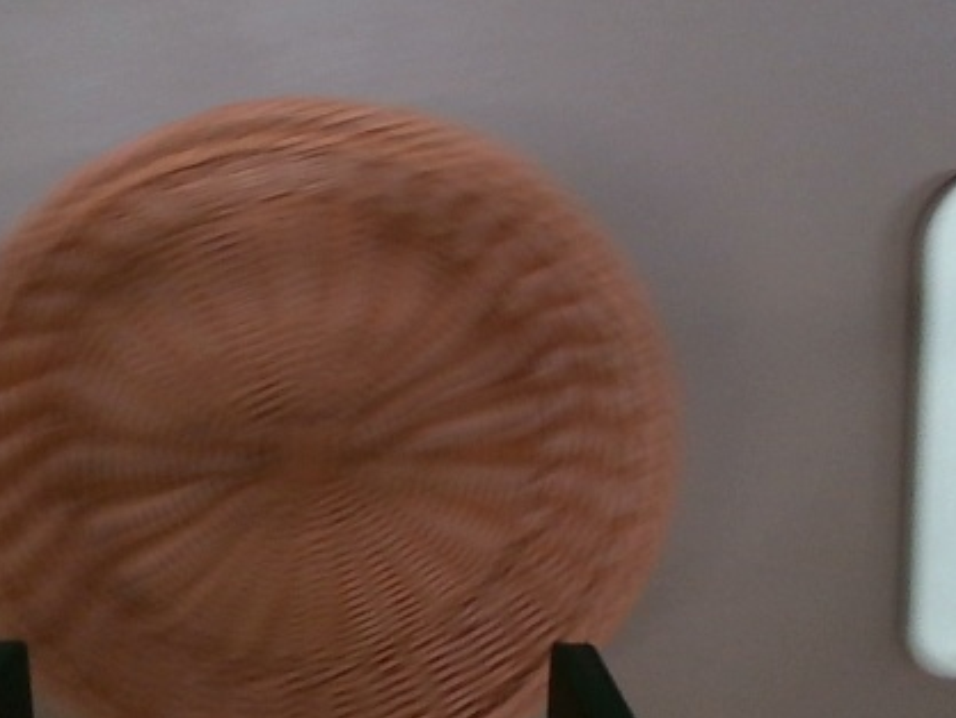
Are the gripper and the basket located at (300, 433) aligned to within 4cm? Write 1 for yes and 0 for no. 1
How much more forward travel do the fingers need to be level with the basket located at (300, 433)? 22.7cm.
